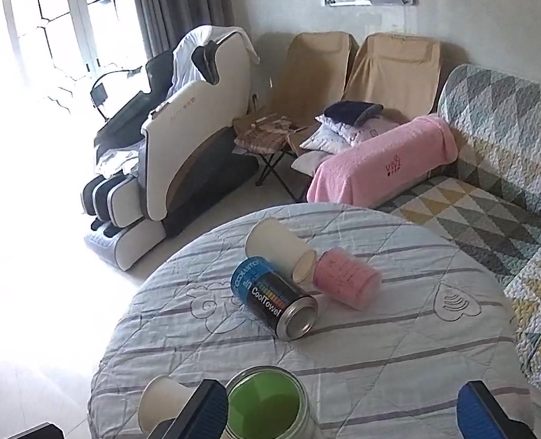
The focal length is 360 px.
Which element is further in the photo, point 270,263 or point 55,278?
point 55,278

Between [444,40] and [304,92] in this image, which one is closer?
[444,40]

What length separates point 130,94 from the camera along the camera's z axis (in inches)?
88.12

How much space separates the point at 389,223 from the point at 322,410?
1.123 ft

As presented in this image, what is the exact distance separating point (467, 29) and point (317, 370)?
1.508m

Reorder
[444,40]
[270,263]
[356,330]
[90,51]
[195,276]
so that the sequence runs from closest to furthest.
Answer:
[356,330] → [270,263] → [195,276] → [444,40] → [90,51]

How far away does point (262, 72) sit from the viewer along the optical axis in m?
2.634

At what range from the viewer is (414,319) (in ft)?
1.330

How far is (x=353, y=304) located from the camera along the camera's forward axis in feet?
1.403

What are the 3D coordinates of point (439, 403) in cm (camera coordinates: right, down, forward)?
(17.3, 18.8, 30.7)

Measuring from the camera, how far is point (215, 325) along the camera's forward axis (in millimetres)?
475

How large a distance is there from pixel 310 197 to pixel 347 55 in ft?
3.457

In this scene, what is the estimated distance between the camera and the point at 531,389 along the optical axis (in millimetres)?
701

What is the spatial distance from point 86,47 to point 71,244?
57.70 inches

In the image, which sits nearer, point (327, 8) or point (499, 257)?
point (499, 257)

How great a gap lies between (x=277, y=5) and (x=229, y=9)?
62.8 cm

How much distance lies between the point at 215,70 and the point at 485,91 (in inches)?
55.13

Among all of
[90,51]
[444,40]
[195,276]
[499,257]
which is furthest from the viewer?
[90,51]

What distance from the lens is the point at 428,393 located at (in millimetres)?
319

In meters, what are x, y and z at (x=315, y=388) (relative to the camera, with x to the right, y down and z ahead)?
(0.046, 0.185, 0.363)

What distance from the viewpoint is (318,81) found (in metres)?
1.992

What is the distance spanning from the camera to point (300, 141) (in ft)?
5.603

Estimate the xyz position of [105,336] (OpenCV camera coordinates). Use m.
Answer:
(-0.811, 0.506, 1.525)
